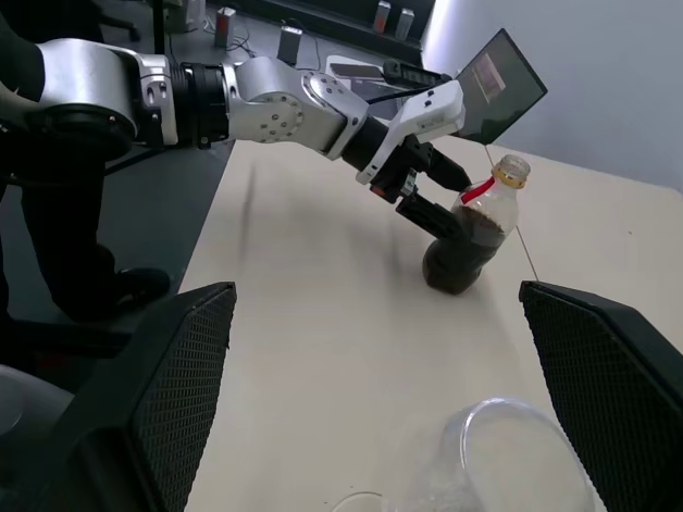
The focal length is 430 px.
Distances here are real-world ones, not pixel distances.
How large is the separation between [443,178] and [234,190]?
22.4 cm

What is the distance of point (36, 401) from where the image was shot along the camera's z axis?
42.3 cm

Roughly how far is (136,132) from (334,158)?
17.2 centimetres

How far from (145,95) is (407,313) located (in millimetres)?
291

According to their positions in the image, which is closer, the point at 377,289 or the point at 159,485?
the point at 159,485

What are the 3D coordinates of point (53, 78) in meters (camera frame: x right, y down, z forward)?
(-0.189, -0.116, 0.277)

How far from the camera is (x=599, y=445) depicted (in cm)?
7.7

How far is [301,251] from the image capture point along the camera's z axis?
43.6 centimetres

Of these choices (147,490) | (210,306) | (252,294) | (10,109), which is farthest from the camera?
(252,294)

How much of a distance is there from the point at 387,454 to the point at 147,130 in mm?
305

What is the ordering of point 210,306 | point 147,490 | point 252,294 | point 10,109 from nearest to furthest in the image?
1. point 147,490
2. point 210,306
3. point 10,109
4. point 252,294

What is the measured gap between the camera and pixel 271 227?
448mm

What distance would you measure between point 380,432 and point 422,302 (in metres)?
0.14

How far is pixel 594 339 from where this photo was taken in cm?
7.5

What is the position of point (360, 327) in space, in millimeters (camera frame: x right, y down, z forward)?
(17, 65, 393)

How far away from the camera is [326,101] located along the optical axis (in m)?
0.36

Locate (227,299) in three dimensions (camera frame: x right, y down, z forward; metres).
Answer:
(-0.026, 0.010, 0.097)

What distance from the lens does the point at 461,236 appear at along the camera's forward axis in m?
0.41

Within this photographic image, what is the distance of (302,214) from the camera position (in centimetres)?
47.3

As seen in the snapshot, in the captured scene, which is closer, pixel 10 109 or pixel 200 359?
pixel 200 359

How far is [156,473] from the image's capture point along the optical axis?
0.06 m

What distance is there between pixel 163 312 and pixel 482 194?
372 millimetres
